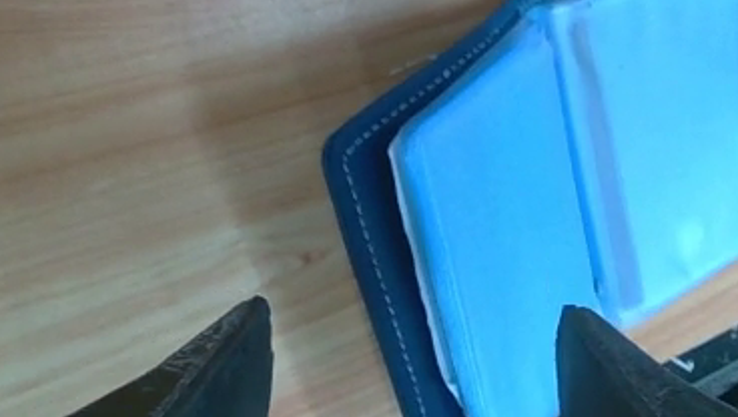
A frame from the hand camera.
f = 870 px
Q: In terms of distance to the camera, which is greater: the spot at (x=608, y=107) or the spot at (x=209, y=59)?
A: spot at (x=608, y=107)
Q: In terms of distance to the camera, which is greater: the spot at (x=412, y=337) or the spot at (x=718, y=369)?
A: spot at (x=718, y=369)
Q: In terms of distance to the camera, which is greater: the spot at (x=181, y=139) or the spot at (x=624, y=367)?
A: spot at (x=181, y=139)
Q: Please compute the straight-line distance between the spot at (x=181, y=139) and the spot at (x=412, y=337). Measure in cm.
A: 6.4
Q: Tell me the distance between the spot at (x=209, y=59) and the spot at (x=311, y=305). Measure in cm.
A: 6.4
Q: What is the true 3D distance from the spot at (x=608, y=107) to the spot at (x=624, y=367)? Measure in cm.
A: 11.9
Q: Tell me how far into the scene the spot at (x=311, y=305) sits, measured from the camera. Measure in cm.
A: 21.1
